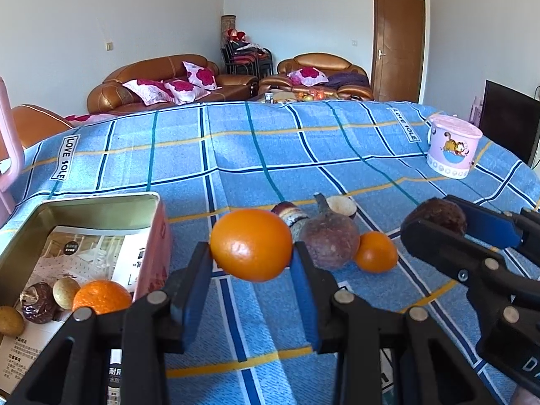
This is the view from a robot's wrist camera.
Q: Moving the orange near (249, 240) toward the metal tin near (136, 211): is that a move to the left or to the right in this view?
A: left
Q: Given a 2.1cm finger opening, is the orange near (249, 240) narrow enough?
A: no
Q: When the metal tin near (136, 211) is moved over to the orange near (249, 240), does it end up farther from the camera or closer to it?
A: closer
